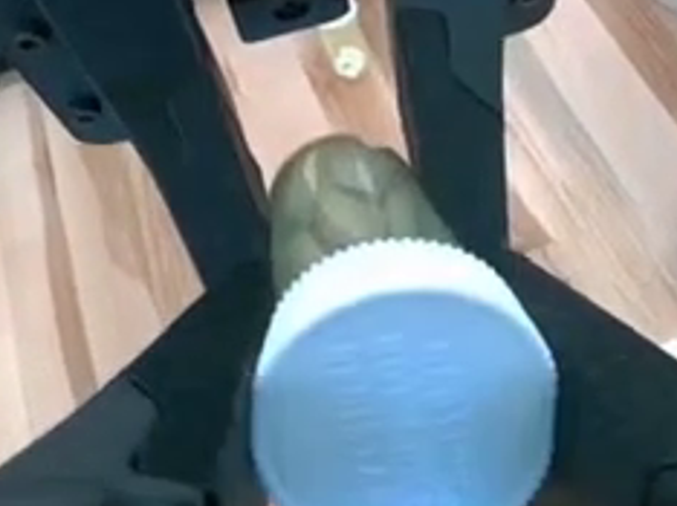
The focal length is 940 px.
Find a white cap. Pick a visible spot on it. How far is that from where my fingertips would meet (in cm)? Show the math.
Where the fingertips would meet: at (363, 298), depth ≈ 10.9 cm
White cap: at (409, 377), depth ≈ 7.6 cm
Ahead = object depth - fingertip depth = 7.6 - 10.9 = -3.3 cm
Right of the fingertips ≈ 0.1 cm
Down from the fingertips ≈ 0.1 cm
Distance = sqrt(ahead^2 + right^2 + down^2) = sqrt((-3.3)^2 + 0.1^2 + 0.1^2) = 3.3 cm
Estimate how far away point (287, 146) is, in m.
0.581
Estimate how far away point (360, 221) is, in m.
0.101
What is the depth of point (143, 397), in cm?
7.1
